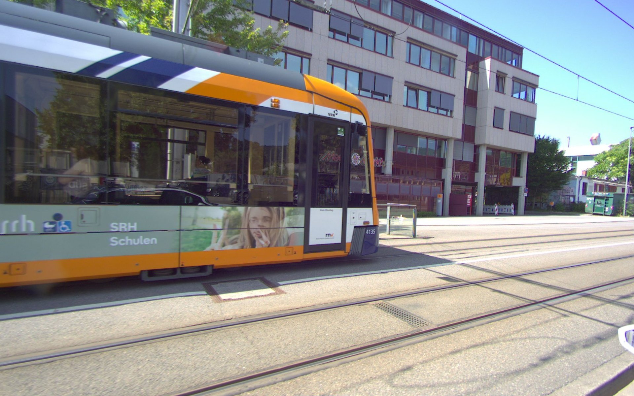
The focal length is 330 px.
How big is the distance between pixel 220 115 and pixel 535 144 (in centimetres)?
4458

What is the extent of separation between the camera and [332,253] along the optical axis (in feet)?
18.6

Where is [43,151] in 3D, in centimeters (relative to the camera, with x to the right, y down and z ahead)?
(-307, -53, 362)

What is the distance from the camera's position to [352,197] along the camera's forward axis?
597 cm

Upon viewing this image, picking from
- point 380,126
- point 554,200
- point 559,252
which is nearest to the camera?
point 380,126

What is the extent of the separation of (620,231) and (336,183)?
15.0 metres

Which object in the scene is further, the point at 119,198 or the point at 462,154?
the point at 462,154

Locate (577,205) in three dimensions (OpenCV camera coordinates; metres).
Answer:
(32.10, 0.57, 40.45)

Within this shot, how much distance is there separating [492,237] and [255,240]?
8.94 meters

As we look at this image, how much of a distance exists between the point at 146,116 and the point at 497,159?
39.0m

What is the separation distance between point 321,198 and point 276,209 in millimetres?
816

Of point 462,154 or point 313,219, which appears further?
point 462,154

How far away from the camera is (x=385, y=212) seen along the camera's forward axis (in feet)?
21.0

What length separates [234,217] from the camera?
15.5 ft

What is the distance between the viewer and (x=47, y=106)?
353 cm

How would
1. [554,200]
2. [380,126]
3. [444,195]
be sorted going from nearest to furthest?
1. [380,126]
2. [444,195]
3. [554,200]

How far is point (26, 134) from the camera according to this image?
3.60 metres

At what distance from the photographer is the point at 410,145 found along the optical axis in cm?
3024

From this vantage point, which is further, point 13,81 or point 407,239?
point 407,239

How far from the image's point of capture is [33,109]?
3.56 meters

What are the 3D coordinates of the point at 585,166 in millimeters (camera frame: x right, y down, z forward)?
(43426, -5283, 52992)

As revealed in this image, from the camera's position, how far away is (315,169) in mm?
5475

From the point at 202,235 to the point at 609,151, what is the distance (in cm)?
6843
